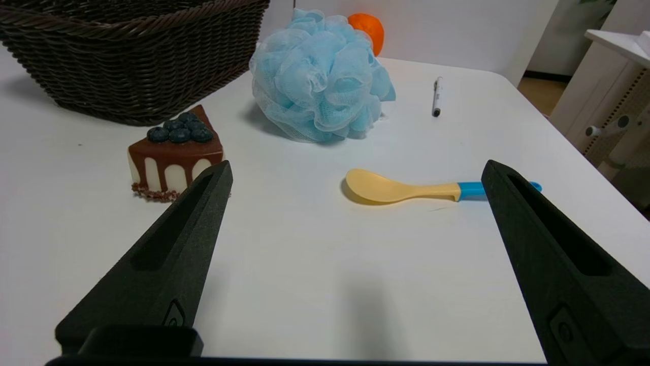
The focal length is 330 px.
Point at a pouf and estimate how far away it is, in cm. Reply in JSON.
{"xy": [320, 77], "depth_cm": 29.1}
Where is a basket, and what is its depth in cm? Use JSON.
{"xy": [131, 66], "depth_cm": 28.8}
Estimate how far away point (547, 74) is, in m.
2.747
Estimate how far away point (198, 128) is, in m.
0.253
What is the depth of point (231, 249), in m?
0.231
